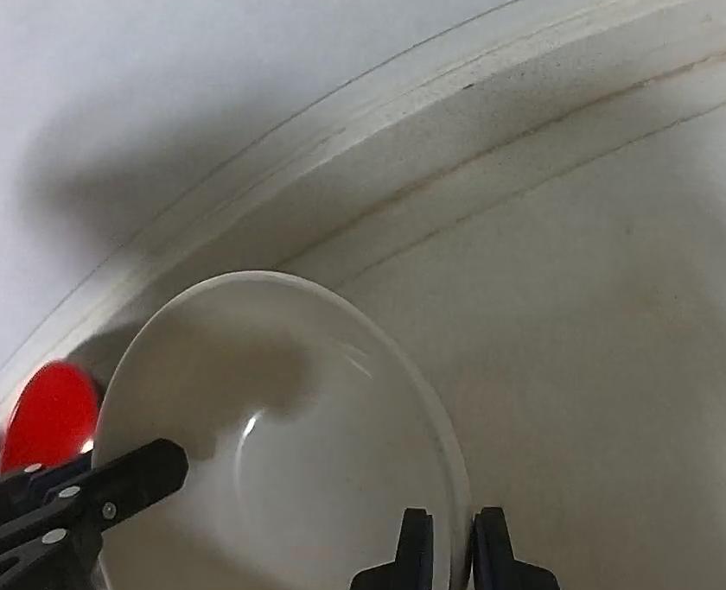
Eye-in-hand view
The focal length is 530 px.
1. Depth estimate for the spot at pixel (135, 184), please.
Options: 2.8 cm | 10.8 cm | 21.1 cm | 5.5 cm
21.1 cm
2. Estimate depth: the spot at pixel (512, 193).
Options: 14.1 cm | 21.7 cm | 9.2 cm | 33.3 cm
21.7 cm
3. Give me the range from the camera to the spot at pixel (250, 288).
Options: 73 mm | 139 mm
139 mm
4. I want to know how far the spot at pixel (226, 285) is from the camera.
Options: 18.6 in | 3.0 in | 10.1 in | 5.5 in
5.5 in
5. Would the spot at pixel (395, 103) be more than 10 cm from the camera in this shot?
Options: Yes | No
Yes
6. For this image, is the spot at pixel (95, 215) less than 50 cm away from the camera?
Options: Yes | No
Yes
